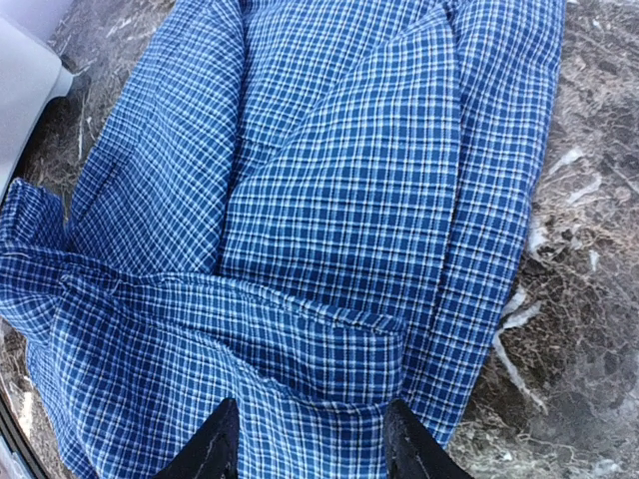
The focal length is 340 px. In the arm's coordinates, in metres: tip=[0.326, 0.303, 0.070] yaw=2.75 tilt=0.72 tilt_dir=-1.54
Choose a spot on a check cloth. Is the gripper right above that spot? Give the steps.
Check cloth: pixel (292, 239)
Spot straight below the gripper: (332, 396)
Gap right in the image: about -0.022 m
Gap up in the image: about 0.062 m
Image right, in the arm's axes = (cos(yaw), sin(yaw)) = (cos(2.75), sin(2.75)) = (-0.924, 0.382)
Image up, in the arm's axes = (-sin(yaw), cos(yaw)) = (-0.382, -0.924)
Move = gap right * image right + gap up * image up = -0.022 * (-0.924, 0.382) + 0.062 * (-0.382, -0.924) = (-0.003, -0.066) m
Goal = tip + move = (0.326, 0.303) + (-0.003, -0.066) = (0.323, 0.237) m
Length of the move = sqrt((-0.003)^2 + (-0.066)^2) = 0.066 m
Lined up (within 0.02 m)? 0.066 >= 0.02, so no
